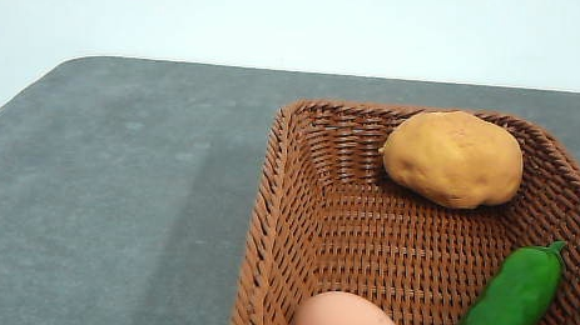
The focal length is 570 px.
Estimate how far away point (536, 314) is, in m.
0.281
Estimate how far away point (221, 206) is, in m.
0.417
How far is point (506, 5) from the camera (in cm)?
66.0
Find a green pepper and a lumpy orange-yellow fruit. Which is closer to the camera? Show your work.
Green pepper: pixel (495, 315), depth: about 26.8 cm
Lumpy orange-yellow fruit: pixel (452, 159), depth: about 37.2 cm
Comparison: 26.8 < 37.2
Closer to the camera: green pepper
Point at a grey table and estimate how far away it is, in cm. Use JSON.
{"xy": [53, 270], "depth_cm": 34.1}
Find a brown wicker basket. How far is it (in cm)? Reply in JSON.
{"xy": [297, 216], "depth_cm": 33.5}
